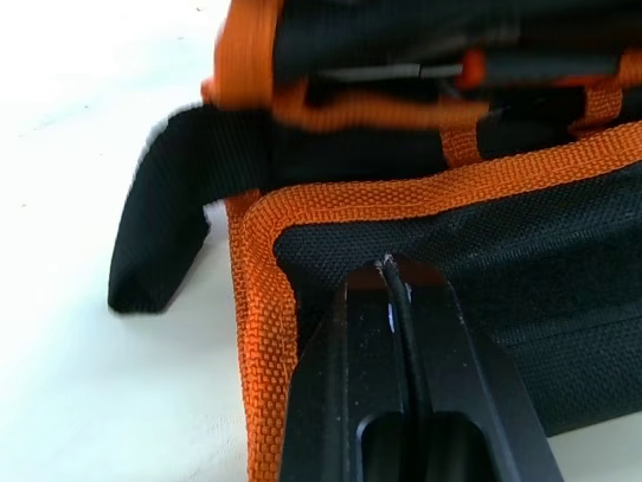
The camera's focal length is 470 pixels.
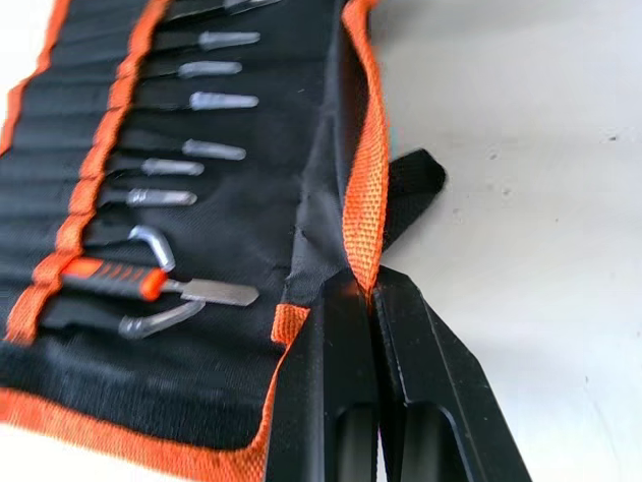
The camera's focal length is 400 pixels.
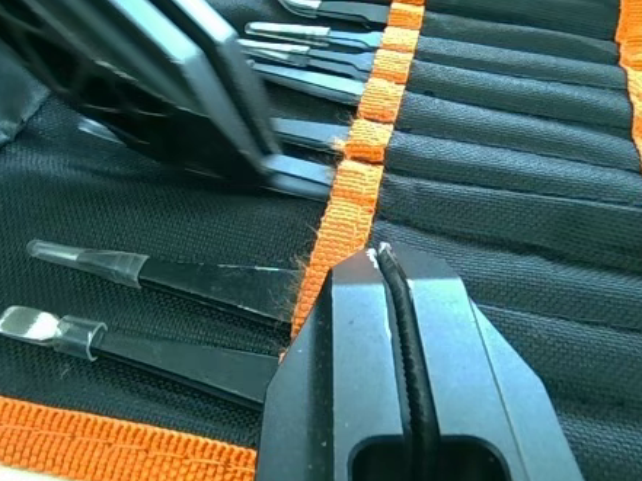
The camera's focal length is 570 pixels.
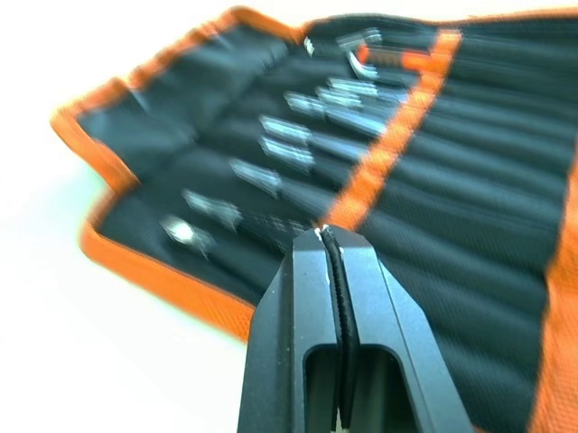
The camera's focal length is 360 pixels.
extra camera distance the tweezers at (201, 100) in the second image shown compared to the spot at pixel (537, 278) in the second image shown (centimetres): 5.7
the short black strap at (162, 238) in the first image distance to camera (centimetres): 10.1
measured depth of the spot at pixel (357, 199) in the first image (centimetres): 11.1
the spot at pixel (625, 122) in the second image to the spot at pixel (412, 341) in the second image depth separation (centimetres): 4.2
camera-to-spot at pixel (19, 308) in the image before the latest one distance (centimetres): 11.3
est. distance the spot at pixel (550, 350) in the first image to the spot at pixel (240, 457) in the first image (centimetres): 6.4
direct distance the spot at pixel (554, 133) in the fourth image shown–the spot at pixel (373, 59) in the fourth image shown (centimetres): 9.6
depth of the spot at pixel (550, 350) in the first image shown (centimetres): 9.0
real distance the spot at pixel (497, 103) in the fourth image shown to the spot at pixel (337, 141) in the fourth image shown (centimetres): 7.5
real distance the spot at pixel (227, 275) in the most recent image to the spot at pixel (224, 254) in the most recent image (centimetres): 0.8
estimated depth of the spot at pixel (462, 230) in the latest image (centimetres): 11.7
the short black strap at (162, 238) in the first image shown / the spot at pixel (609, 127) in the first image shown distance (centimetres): 11.0
